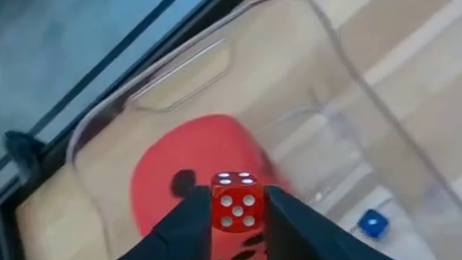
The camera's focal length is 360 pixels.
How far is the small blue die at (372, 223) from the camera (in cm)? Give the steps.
True size ≈ 1.6 cm
Endpoints: (363, 216), (385, 233)
Apparent size = √((385 - 363)² + (233 - 216)²) = 28 px
Distance = focal length · true size / apparent size = 360 · 1.6 / 28 = 20.6 cm
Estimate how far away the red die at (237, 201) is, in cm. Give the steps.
True size ≈ 1.7 cm
Endpoints: (237, 172), (237, 232)
Apparent size = 232 - 172 = 60 px
Distance = focal length · true size / apparent size = 360 · 1.7 / 60 = 10.2 cm
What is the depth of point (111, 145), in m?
0.364
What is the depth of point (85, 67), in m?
1.858
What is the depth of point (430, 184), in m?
0.224
